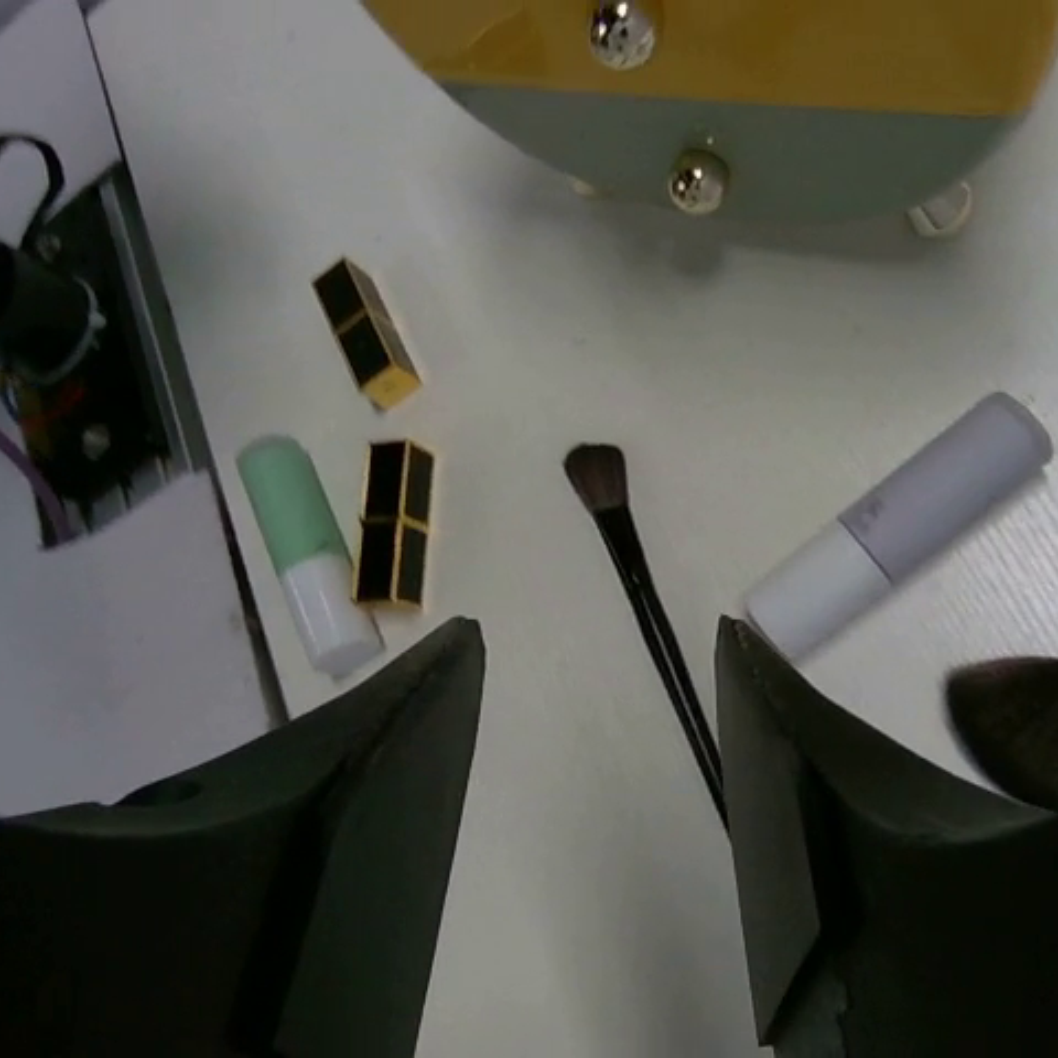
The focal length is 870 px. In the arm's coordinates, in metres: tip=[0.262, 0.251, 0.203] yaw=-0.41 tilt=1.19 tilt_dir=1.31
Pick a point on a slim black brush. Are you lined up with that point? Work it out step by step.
Slim black brush: pixel (594, 463)
Where the gripper would land, going straight down: (796, 717)
Error right in the picture ≈ -0.079 m
Error up in the picture ≈ 0.105 m
Picture right, in the arm's axes = (cos(yaw), sin(yaw)) = (cos(-0.41), sin(-0.41)) = (0.917, -0.399)
Picture up, in the arm's axes = (-sin(yaw), cos(yaw)) = (0.399, 0.917)
Move = error right × picture right + error up × picture up = -0.079 × (0.917, -0.399) + 0.105 × (0.399, 0.917) = (-0.031, 0.128) m
Target = tip + move = (0.262, 0.251) + (-0.031, 0.128) = (0.231, 0.379) m
Distance to move = √((-0.031)² + 0.128²) = 0.132 m
Lined up (within 0.02 m)? 0.132 ≥ 0.02, so no
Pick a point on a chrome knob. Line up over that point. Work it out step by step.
Chrome knob: pixel (631, 49)
Where the gripper would land, going straight down: (796, 717)
Error right in the picture ≈ -0.014 m
Error up in the picture ≈ 0.177 m
Picture right, in the arm's axes = (cos(yaw), sin(yaw)) = (cos(-0.41), sin(-0.41)) = (0.917, -0.399)
Picture up, in the arm's axes = (-sin(yaw), cos(yaw)) = (0.399, 0.917)
Move = error right × picture right + error up × picture up = -0.014 × (0.917, -0.399) + 0.177 × (0.399, 0.917) = (0.058, 0.168) m
Target = tip + move = (0.262, 0.251) + (0.058, 0.168) = (0.320, 0.419) m
Distance to move = √(0.058² + 0.168²) = 0.178 m
Lined up already (within 0.02 m)? 0.178 ≥ 0.02, so no
